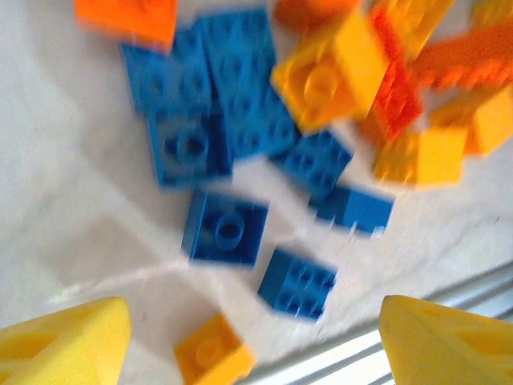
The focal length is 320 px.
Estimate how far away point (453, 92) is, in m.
0.220
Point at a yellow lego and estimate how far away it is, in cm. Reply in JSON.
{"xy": [212, 356], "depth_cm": 14.6}
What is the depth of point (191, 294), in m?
0.162
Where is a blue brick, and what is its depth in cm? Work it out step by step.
Position in the image: (314, 164)
Edge pixels: (295, 181), (335, 138)
Span in the image = √((335 - 295)² + (181 - 138)²) = 59 px
Physical span ≈ 2.9 cm
Distance = focal length · physical span / span in the image = 320 · 2.9 / 59 = 15.7 cm
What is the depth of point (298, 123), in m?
0.149
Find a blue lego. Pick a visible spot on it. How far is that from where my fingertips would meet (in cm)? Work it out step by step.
Where the fingertips would meet: at (254, 312), depth ≈ 9.3 cm
Blue lego: at (225, 224), depth ≈ 14.6 cm
Forward = object depth - fingertip depth = 14.6 - 9.3 = 5.3 cm
Right of the fingertips ≈ -1.3 cm
Down from the fingertips ≈ -2.1 cm
Distance = √(forward² + right² + down²) = √(5.3² + (-1.3)² + (-2.1)²) = 5.8 cm
